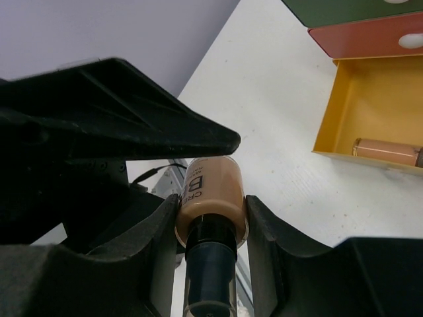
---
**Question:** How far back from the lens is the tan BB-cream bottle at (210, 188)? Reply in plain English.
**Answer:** In camera coordinates, the tan BB-cream bottle at (210, 188) has a depth of 12.0cm.

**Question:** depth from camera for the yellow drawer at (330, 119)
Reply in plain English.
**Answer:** Along the camera's viewing axis, the yellow drawer at (330, 119) is 35.2cm out.

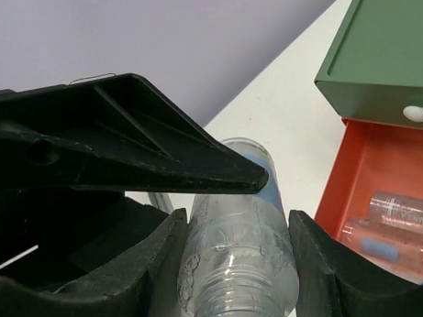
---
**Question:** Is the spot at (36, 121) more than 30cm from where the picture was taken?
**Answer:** nope

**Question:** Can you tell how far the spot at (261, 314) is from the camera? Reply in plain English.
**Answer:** From the lens, the spot at (261, 314) is about 9.3cm away.

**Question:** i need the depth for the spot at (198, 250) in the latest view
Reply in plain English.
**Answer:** Along the camera's viewing axis, the spot at (198, 250) in the latest view is 11.6cm out.

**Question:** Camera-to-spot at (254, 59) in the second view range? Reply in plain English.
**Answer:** The spot at (254, 59) in the second view sits 78.0cm from the camera.

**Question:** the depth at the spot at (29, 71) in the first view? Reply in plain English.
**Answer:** The range from the camera to the spot at (29, 71) in the first view is 53.1cm.

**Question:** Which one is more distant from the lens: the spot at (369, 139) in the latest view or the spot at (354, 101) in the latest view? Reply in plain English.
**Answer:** Between the spot at (369, 139) in the latest view and the spot at (354, 101) in the latest view, the more distant from the lens is the spot at (369, 139) in the latest view.

